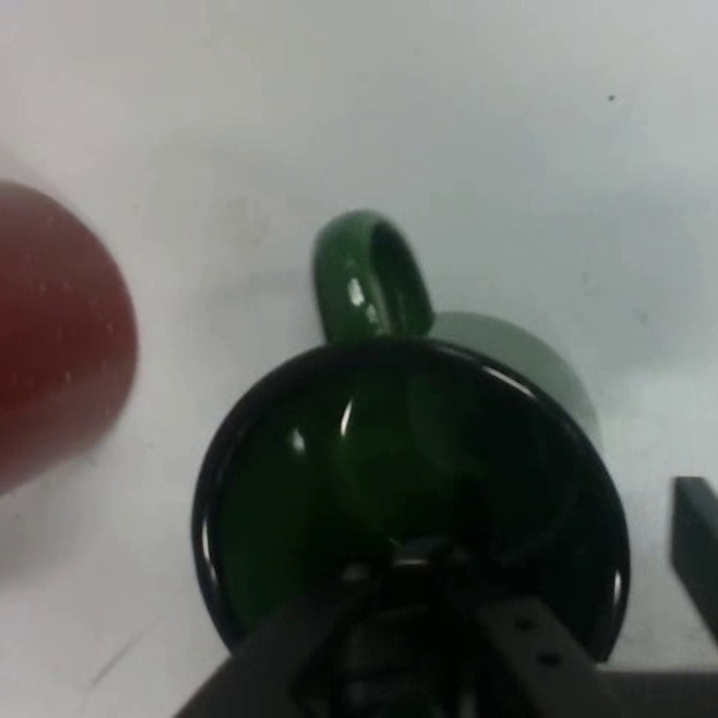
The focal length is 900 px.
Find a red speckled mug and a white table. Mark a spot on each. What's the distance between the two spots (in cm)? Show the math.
Red speckled mug: at (27, 329), depth ≈ 23.4 cm
White table: at (623, 150), depth ≈ 24.5 cm
Offset across the image ≈ 16.2 cm
Depth offset = 24.5 − 23.4 = 1.1 cm
Straight-line distance = √(offset across the image² + depth offset²) = √(16.2² + 1.1²) = 16.2 cm
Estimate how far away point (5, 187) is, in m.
0.27
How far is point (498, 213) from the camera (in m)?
0.25
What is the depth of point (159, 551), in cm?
29.8
